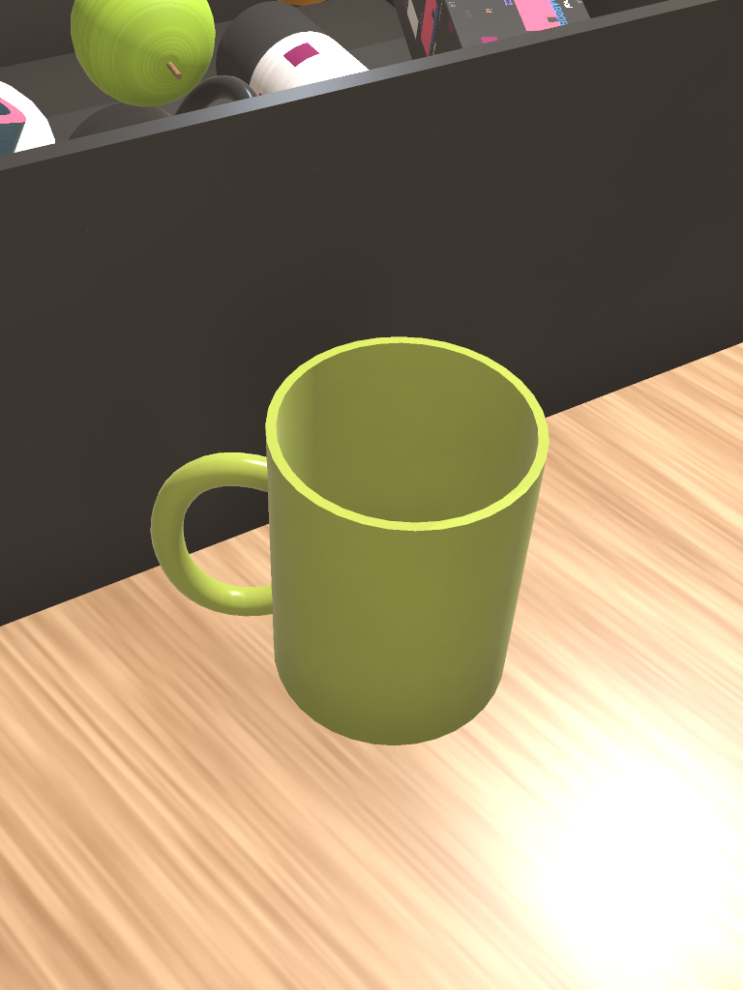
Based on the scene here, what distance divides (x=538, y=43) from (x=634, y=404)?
0.185m

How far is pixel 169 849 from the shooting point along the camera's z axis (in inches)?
13.92

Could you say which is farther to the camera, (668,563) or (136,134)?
(668,563)

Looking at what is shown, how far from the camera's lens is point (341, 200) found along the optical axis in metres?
0.361

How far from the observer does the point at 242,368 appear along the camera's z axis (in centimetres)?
38.6

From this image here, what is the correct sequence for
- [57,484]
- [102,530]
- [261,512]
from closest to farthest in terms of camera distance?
[57,484]
[102,530]
[261,512]

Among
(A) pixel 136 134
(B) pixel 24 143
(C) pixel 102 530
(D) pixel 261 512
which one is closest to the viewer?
(A) pixel 136 134

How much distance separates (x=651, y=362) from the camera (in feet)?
1.665

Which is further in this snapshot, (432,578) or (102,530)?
(102,530)

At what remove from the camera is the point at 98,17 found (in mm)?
479

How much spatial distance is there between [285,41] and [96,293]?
0.309m

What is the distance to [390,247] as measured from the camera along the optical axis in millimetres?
384

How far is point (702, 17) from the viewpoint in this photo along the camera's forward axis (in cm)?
38.8

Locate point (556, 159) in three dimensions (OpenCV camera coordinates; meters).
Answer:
(0.063, -0.114, 0.397)

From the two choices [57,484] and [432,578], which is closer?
[432,578]

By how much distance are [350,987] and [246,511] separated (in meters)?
0.175

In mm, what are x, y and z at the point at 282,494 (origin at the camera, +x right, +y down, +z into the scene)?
(-25, 0, 325)

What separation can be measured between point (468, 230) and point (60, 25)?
403 millimetres

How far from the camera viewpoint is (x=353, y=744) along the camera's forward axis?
381 mm

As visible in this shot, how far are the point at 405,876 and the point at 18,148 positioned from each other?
0.326 meters

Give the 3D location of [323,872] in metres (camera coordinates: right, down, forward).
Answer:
(-0.014, 0.113, 0.350)

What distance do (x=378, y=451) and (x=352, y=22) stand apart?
0.451 metres

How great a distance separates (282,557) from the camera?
1.135 ft
